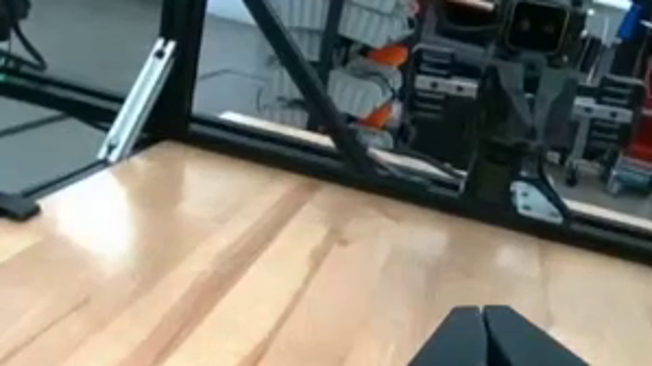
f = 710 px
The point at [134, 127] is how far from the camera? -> Estimated at 69.8 centimetres.
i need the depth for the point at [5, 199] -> 54.3 centimetres from the camera.
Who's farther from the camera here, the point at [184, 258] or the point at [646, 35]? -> It would be the point at [646, 35].
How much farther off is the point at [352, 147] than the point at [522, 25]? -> 20.2 centimetres more distance.
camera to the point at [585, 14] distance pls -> Looks like 52.6 centimetres.
